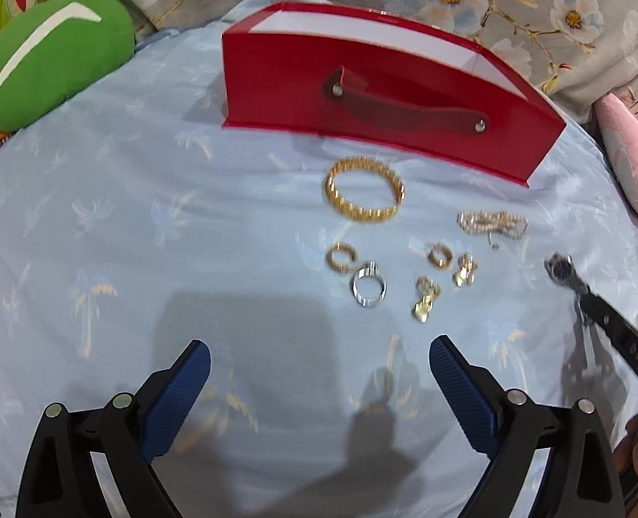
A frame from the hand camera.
- Looking at this photo, what's the depth of the spot at pixel x=97, y=291, in cm? No need to be exact. Answer in a sentence.
- The camera is 13cm from the spot at pixel x=97, y=291.
- Need to know the nearer one: the spot at pixel x=511, y=195 or the spot at pixel x=464, y=51. Tell me briefly.
- the spot at pixel x=511, y=195
- Measure how far the spot at pixel x=97, y=291 and the spot at pixel x=384, y=225 are from each other. Answer in cm. No need to be exact. Tell me briefly.
- Roughly 19cm in a straight line.
- If I'm looking through this camera, how far away is the spot at pixel x=158, y=306, in cm? No need to be exact. Tell me briefly.
- 14cm or so.
- How far is the spot at pixel x=464, y=51 from the spot at pixel x=398, y=319, in cm? No need to be exact. Answer in a sentence.
- It's about 44cm.
- Tell me the distance from the viewpoint to the spot at pixel x=242, y=119. Answer in cm. No need to be exact. Tell me briefly.
- Somewhere near 23cm.
